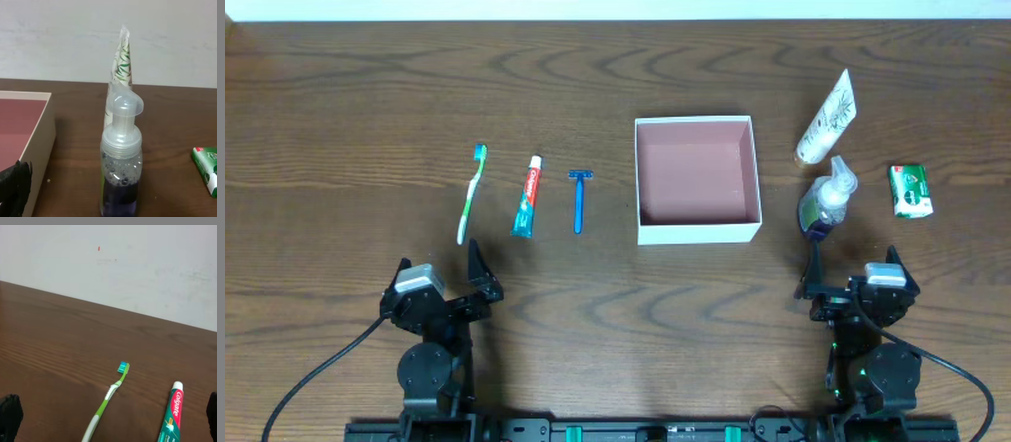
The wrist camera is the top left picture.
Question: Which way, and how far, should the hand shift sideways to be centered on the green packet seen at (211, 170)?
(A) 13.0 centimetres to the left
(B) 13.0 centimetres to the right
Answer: B

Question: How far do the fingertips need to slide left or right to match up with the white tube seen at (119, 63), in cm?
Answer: 1.1 centimetres to the left

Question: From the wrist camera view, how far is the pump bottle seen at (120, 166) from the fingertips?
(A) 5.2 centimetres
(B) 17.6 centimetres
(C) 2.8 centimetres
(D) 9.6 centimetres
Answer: D

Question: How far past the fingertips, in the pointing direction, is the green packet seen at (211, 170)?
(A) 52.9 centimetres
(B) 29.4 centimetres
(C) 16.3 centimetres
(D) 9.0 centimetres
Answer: C

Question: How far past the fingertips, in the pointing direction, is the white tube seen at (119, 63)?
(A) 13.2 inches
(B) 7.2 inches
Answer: B

